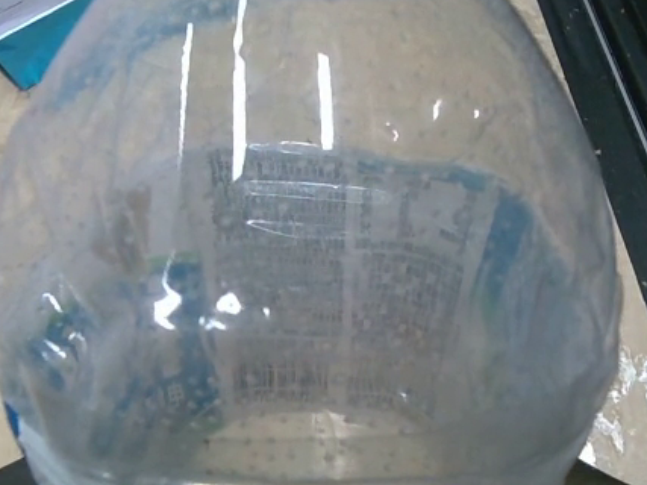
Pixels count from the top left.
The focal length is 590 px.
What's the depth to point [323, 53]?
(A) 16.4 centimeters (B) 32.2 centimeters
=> (B)
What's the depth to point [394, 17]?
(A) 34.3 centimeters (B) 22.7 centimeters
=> (A)
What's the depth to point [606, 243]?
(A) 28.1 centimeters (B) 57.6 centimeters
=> (A)
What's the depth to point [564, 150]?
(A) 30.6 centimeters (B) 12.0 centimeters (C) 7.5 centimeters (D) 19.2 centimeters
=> (A)
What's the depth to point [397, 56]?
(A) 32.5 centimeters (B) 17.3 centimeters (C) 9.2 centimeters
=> (A)
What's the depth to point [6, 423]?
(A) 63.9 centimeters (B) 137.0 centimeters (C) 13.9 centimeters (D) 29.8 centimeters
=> (D)
